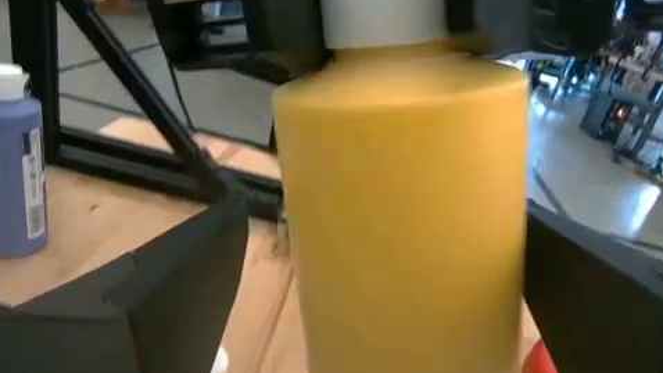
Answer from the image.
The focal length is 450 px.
[request] If crop_x is updated from the tall yellow bottle seen at (401, 125)'s center x to the big blue bottle seen at (3, 114)'s center x, does the crop move toward the right or left?
(A) right
(B) left
[reply] (B) left
[request] A box must be placed so both the big blue bottle seen at (3, 114) and the tall yellow bottle seen at (401, 125) are to its right in the image. Which one should it sit just beside, the tall yellow bottle seen at (401, 125) or the big blue bottle seen at (3, 114)?
(A) the big blue bottle
(B) the tall yellow bottle
[reply] (A) the big blue bottle
[request] Someone says the big blue bottle seen at (3, 114) is farther from the camera than the tall yellow bottle seen at (401, 125). Are they right?
(A) yes
(B) no
[reply] (A) yes
